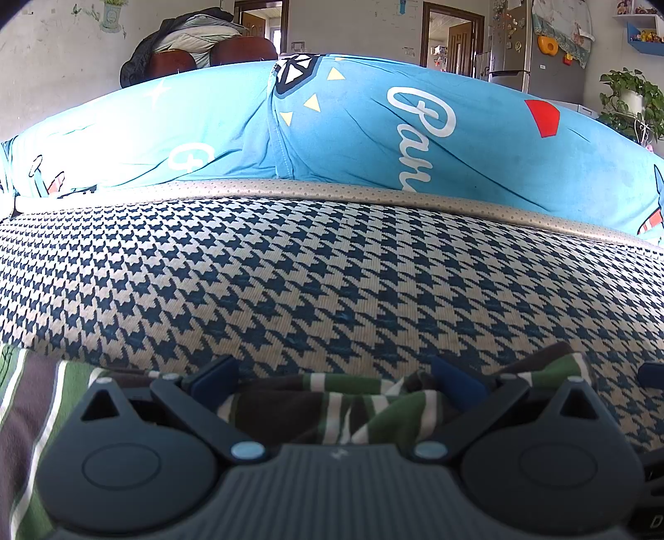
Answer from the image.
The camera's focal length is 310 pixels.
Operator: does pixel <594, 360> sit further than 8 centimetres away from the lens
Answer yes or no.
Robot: yes
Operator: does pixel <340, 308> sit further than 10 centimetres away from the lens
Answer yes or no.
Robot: yes
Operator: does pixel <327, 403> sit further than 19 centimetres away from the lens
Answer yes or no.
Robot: no
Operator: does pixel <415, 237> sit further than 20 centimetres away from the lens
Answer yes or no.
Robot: yes
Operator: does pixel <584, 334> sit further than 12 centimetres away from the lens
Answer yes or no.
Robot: yes
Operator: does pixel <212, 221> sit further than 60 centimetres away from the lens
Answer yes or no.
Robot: no
